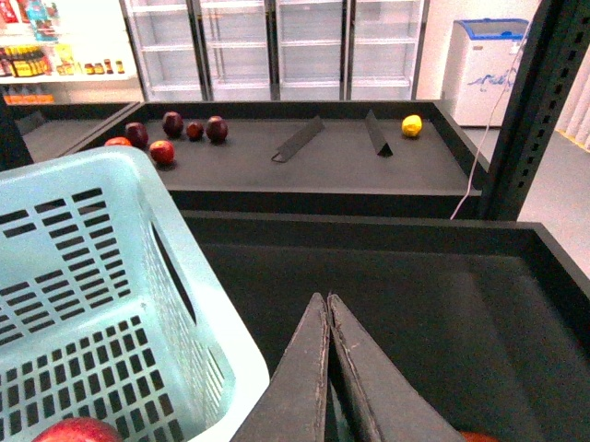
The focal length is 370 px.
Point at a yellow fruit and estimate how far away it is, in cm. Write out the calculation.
Pixel: (410, 124)
Edges: (412, 114), (412, 137)
Apparent size = 137 - 114 = 23 px
True size: about 8.1 cm
Depth = focal length * true size / apparent size = 370 * 8.1 / 23 = 130.3 cm
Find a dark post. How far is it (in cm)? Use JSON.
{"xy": [540, 110], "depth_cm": 61.2}
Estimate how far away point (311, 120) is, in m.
1.42
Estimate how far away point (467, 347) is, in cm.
56.7
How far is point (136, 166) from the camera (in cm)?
31.6
